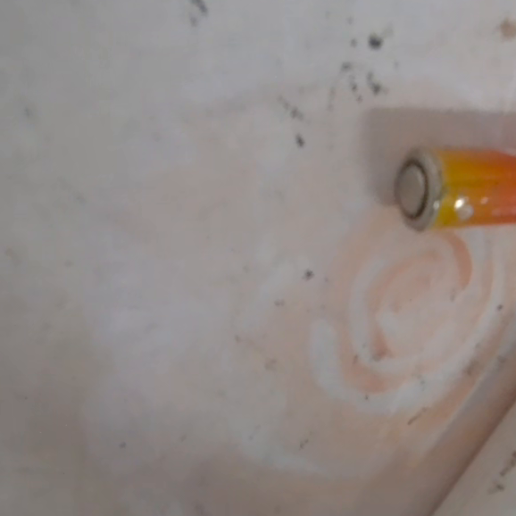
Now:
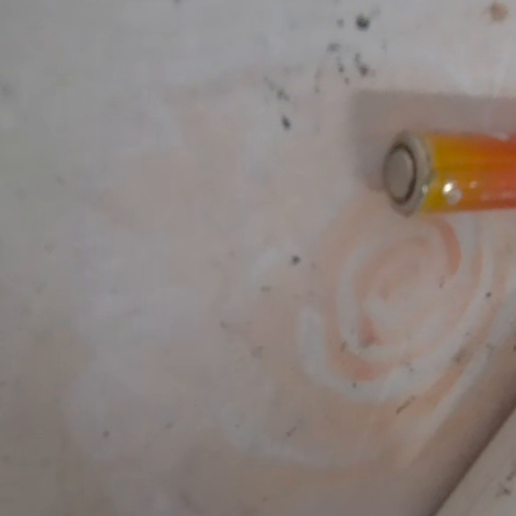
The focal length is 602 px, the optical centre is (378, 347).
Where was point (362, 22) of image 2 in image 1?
[375, 42]
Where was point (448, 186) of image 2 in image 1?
[459, 201]
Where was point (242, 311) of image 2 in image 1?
[255, 325]
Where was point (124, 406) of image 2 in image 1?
[140, 418]
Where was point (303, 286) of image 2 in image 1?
[315, 300]
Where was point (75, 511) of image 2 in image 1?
out of view
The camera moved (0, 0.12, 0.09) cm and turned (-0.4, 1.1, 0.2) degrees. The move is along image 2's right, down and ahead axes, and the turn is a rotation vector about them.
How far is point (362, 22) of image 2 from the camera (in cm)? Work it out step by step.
Same point in image 1: (375, 42)
Lens distortion: small, but non-square pixels can throw off triangulation
Depth by eye ≈ 7.7 cm
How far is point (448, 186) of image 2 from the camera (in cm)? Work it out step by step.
Same point in image 1: (459, 201)
Lens distortion: small, but non-square pixels can throw off triangulation
Depth by eye ≈ 7.9 cm
